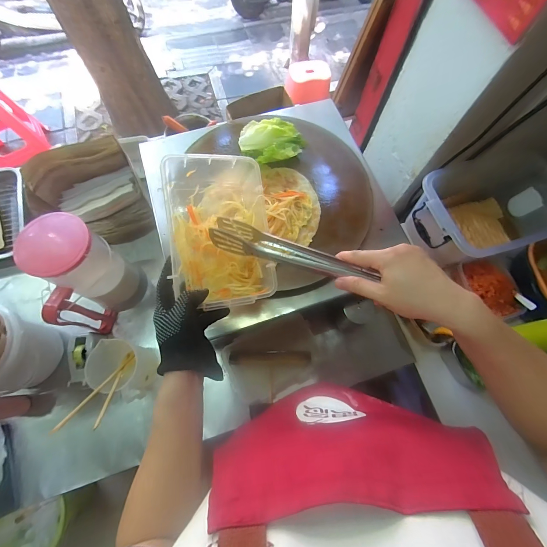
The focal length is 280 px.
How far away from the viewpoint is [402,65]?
665mm

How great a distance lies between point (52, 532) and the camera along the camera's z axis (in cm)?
96.0

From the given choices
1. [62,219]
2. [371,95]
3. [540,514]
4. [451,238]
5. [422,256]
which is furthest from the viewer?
[371,95]

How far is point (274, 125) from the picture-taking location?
56.3cm

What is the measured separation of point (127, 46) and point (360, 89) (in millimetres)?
1597

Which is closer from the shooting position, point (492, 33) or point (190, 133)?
point (492, 33)

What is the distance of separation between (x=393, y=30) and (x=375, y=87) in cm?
13.3

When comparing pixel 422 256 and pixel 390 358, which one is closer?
pixel 422 256

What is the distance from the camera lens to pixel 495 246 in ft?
2.29

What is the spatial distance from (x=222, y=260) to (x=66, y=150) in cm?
39.6

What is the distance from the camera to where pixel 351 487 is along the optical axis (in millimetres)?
209

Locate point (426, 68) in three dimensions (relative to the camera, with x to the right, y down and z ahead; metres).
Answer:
(0.322, -0.433, 0.592)

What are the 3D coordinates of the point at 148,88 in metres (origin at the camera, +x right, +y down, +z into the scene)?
(-0.837, -1.235, 1.876)

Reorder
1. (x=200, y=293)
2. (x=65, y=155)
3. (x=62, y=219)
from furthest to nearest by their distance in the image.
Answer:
(x=65, y=155), (x=62, y=219), (x=200, y=293)

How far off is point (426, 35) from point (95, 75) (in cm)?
203.2

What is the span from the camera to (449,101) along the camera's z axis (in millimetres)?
551

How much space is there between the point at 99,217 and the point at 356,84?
2.684 feet

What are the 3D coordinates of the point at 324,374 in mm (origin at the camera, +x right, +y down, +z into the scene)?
(109, 215, 597)

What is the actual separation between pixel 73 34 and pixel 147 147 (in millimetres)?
1653

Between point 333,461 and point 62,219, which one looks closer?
point 333,461

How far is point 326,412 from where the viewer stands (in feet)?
1.10

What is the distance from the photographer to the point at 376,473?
221mm

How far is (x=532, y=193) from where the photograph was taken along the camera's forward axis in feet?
2.30
